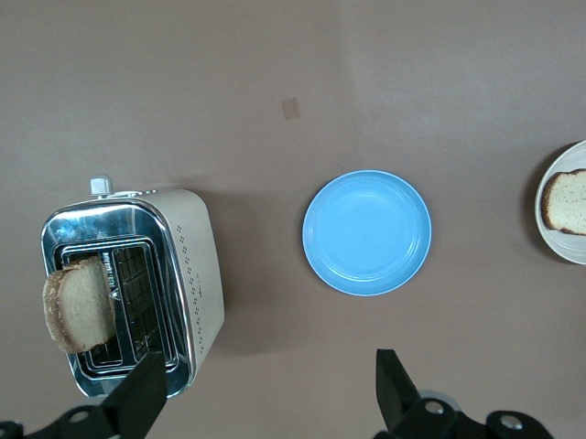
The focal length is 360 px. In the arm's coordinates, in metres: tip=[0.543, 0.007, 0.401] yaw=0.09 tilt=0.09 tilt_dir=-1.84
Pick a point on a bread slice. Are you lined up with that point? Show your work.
Bread slice: at (76, 299)
Where the gripper would land: (298, 217)
Offset right in the image ~ -0.233 m
Offset up in the image ~ -0.052 m
Image right, in the arm's axes = (cos(yaw), sin(yaw)) = (cos(0.09), sin(0.09)) = (0.996, 0.090)
Image up, in the arm's axes = (-sin(yaw), cos(yaw)) = (-0.090, 0.996)
Move = offset right * image right + offset up * image up = -0.233 * (0.996, 0.090) + (-0.052) * (-0.090, 0.996) = (-0.227, -0.073) m
New position = tip + move = (0.543, 0.007) + (-0.227, -0.073) = (0.316, -0.066) m
Length of the move = sqrt((-0.227)**2 + (-0.073)**2) = 0.238 m
Lined up (within 0.02 m)? 0.238 >= 0.02, so no
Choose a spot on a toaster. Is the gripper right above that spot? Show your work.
Toaster: at (151, 238)
Where the gripper would land: (298, 217)
Offset right in the image ~ -0.156 m
Offset up in the image ~ 0.008 m, after correcting for the viewing angle (in raw pixels, the point is below the landing spot)
Image right, in the arm's axes = (cos(yaw), sin(yaw)) = (cos(0.09), sin(0.09)) = (0.996, 0.090)
Image up, in the arm's axes = (-sin(yaw), cos(yaw)) = (-0.090, 0.996)
Move = offset right * image right + offset up * image up = -0.156 * (0.996, 0.090) + 0.008 * (-0.090, 0.996) = (-0.156, -0.006) m
New position = tip + move = (0.543, 0.007) + (-0.156, -0.006) = (0.387, 0.001) m
Length of the move = sqrt((-0.156)**2 + (-0.006)**2) = 0.156 m
Lined up (within 0.02 m)? 0.156 >= 0.02, so no
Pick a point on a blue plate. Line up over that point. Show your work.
Blue plate: at (367, 224)
Where the gripper would land: (298, 217)
Offset right in the image ~ 0.110 m
Offset up in the image ~ -0.012 m
Image right, in the arm's axes = (cos(yaw), sin(yaw)) = (cos(0.09), sin(0.09)) = (0.996, 0.090)
Image up, in the arm's axes = (-sin(yaw), cos(yaw)) = (-0.090, 0.996)
Move = offset right * image right + offset up * image up = 0.110 * (0.996, 0.090) + (-0.012) * (-0.090, 0.996) = (0.111, -0.002) m
New position = tip + move = (0.543, 0.007) + (0.111, -0.002) = (0.654, 0.005) m
Length of the move = sqrt(0.111**2 + (-0.002)**2) = 0.111 m
Lined up to begin with (within 0.02 m)? 0.111 >= 0.02, so no
